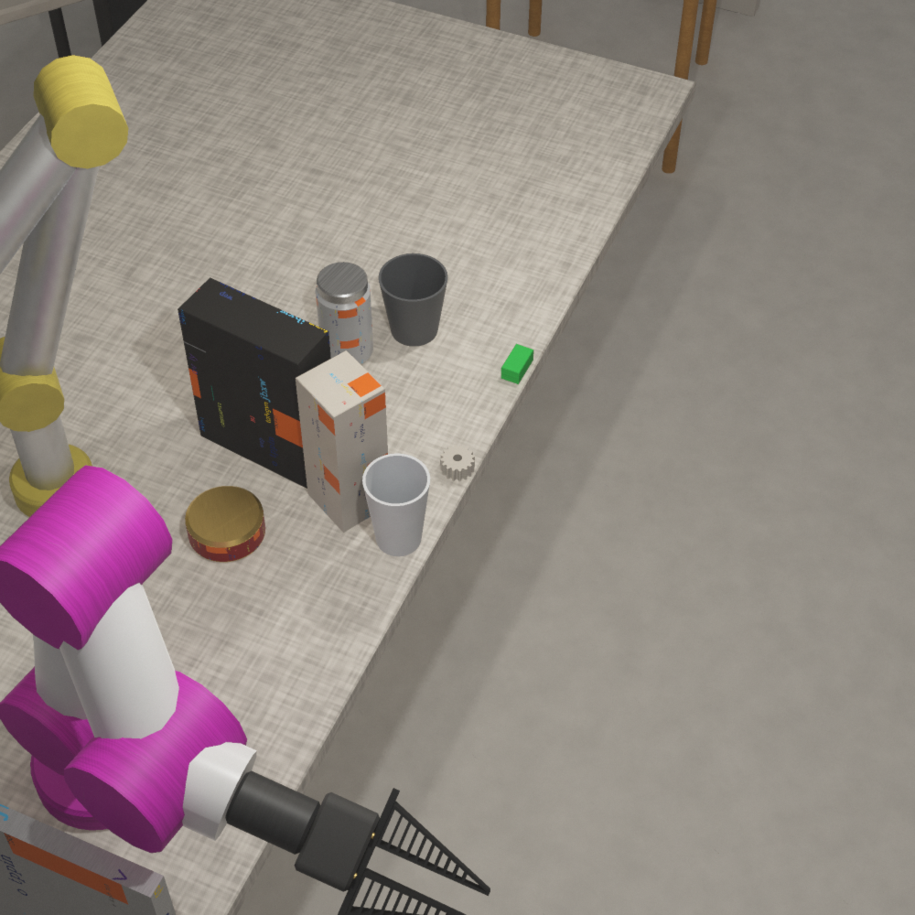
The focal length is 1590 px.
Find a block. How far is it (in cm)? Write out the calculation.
Pixel: (517, 363)
Endpoints: (507, 380), (526, 348)
Span in the image = sqrt((526 - 507)^2 + (380 - 348)^2) = 37 px
Real span ≈ 4.7 cm
Distance from the camera = focal length * real span / span in the image = 1590 * 4.7 / 37 = 202.0 cm
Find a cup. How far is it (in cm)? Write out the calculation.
Pixel: (413, 285)
Endpoints: (400, 342), (417, 253)
Span in the image = sqrt((417 - 400)^2 + (342 - 253)^2) = 91 px
Real span ≈ 10.9 cm
Distance from the camera = focal length * real span / span in the image = 1590 * 10.9 / 91 = 190.5 cm
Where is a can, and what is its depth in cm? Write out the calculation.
Pixel: (225, 523)
Endpoints: (186, 523), (264, 523)
Span in the image = 264 - 186 = 78 px
Real span ≈ 8.5 cm
Distance from the camera = focal length * real span / span in the image = 1590 * 8.5 / 78 = 173.3 cm
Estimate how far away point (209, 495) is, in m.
1.75
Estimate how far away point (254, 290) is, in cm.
200.4
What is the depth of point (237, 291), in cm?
170.6
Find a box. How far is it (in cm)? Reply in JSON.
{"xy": [250, 374], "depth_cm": 170.0}
